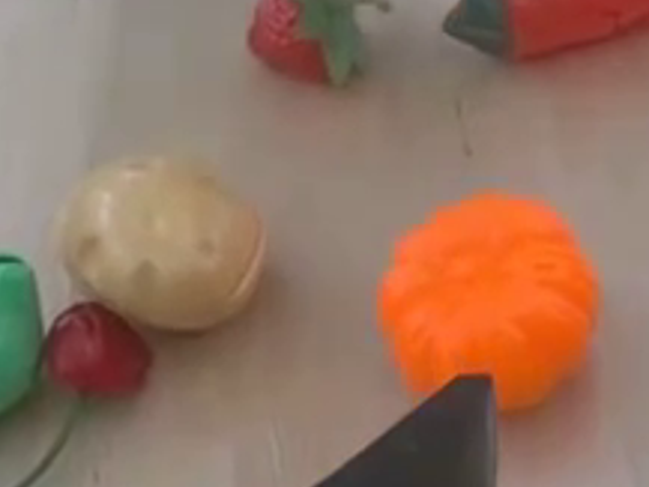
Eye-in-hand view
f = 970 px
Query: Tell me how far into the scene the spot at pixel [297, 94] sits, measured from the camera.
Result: Roughly 31.8 centimeters.
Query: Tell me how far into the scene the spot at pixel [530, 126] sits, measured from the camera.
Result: Roughly 28.7 centimeters.
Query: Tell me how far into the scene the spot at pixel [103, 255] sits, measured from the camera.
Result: Roughly 25.4 centimeters.
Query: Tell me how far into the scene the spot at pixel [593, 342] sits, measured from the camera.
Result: Roughly 23.9 centimeters.
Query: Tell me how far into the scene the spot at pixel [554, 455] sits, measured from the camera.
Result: Roughly 22.3 centimeters.
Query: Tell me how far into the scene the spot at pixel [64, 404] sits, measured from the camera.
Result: Roughly 26.6 centimeters.
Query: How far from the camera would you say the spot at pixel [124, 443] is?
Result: Close to 25.6 centimeters.
